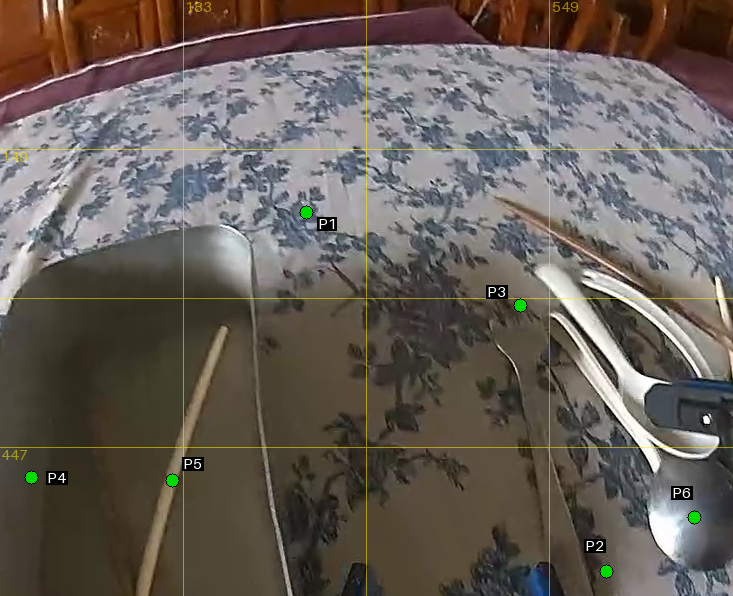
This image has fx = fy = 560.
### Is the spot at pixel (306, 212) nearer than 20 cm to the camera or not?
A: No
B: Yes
A

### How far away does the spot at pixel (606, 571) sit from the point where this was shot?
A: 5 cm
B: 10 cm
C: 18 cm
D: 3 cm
C

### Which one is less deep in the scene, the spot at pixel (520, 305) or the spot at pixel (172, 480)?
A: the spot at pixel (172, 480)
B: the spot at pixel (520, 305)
A

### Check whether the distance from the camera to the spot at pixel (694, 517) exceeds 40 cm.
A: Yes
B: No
B

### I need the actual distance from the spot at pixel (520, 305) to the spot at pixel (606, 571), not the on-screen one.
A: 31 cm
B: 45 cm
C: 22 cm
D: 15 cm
D

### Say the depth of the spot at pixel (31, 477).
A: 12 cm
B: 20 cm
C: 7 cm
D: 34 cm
B

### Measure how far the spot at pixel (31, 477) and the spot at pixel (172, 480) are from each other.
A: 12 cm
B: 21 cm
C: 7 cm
C

